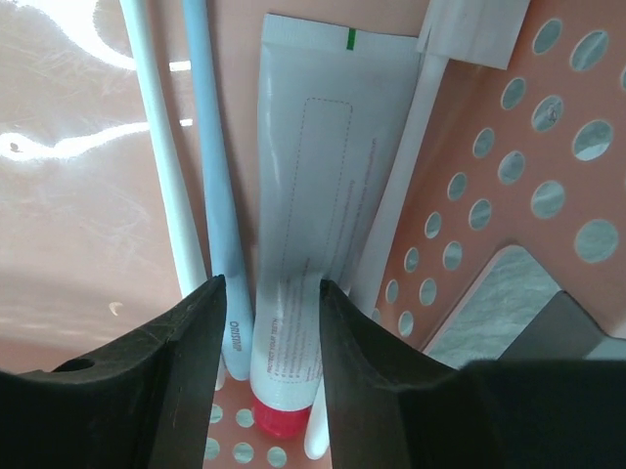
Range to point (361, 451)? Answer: The depth is 6.2 cm.
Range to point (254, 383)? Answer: The depth is 17.3 cm.
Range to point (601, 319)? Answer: The depth is 8.5 cm.
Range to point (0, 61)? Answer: The depth is 11.7 cm.
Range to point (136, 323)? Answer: The depth is 18.1 cm.
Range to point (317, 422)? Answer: The depth is 16.9 cm.
